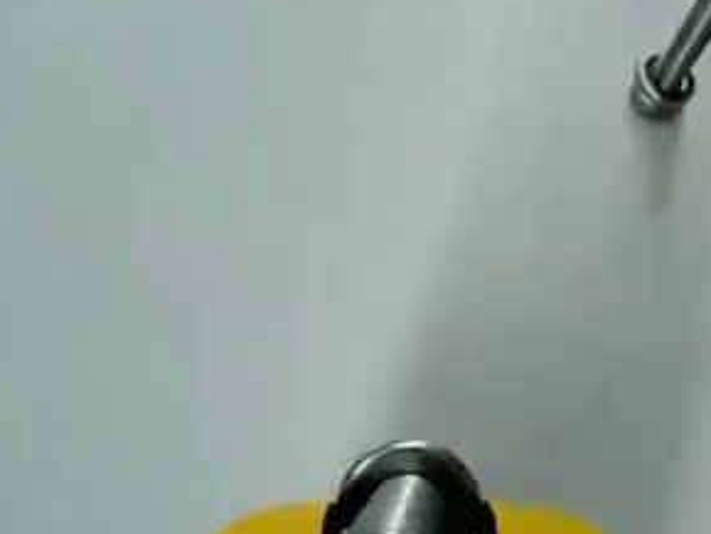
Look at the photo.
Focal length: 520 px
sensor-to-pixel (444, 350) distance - 15.1 centimetres
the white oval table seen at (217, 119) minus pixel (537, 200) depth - 2.7 centimetres
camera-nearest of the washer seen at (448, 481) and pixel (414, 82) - the washer seen at (448, 481)
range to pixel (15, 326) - 18.3 centimetres
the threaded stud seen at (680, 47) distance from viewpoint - 11.9 centimetres
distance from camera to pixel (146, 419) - 16.4 centimetres
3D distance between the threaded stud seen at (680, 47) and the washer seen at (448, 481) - 13.7 centimetres
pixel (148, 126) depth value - 18.8 centimetres
